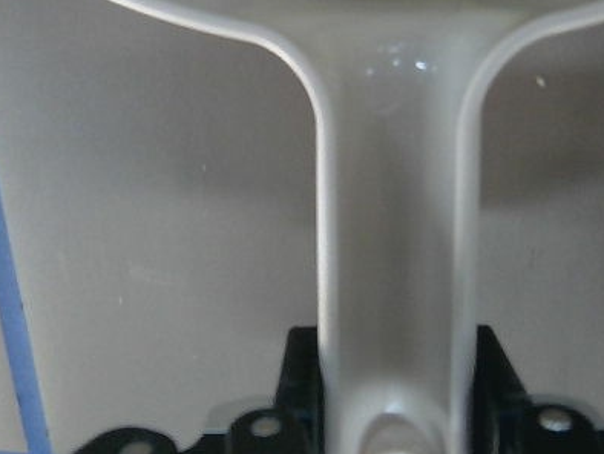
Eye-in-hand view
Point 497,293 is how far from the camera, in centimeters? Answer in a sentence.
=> The depth of point 497,293 is 21.9 centimetres.
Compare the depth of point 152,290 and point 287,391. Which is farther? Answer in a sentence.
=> When point 152,290 and point 287,391 are compared by camera distance, the farther is point 152,290.
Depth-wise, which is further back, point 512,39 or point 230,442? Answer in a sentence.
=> Of point 512,39 and point 230,442, the one with the larger depth is point 512,39.
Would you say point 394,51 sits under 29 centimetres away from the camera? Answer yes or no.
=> Yes
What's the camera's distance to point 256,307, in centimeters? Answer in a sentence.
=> The picture puts point 256,307 at a depth of 23.8 centimetres.
